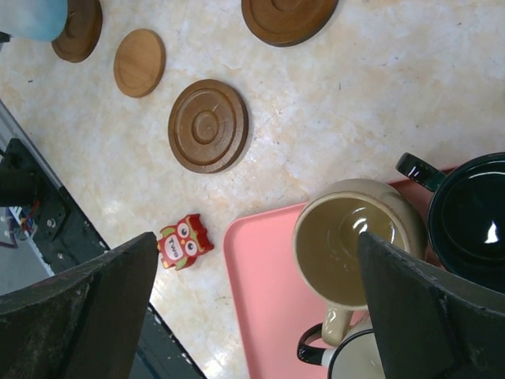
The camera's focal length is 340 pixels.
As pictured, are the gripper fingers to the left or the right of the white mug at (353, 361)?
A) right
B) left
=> B)
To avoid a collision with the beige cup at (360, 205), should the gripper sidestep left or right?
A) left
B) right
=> A)
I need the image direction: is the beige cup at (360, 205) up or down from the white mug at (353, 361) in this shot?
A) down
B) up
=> B)
